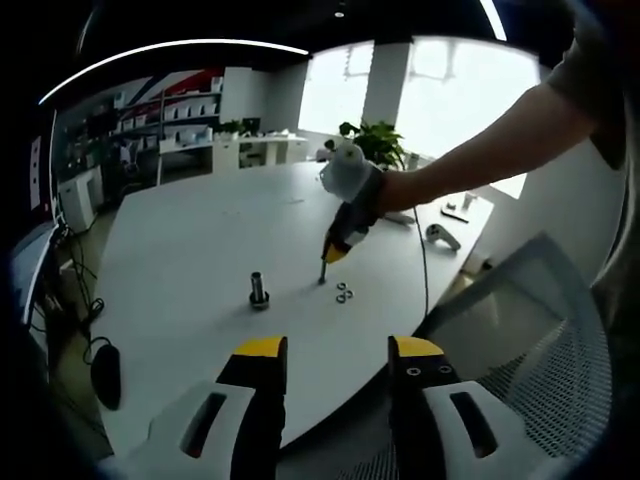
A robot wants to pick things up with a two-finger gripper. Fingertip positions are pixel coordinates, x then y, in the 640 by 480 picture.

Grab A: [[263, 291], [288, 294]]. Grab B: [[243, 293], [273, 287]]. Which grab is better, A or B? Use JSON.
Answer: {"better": "B", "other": "finger_hits_object"}

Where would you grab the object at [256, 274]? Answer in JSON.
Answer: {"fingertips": [[246, 287], [270, 291]]}

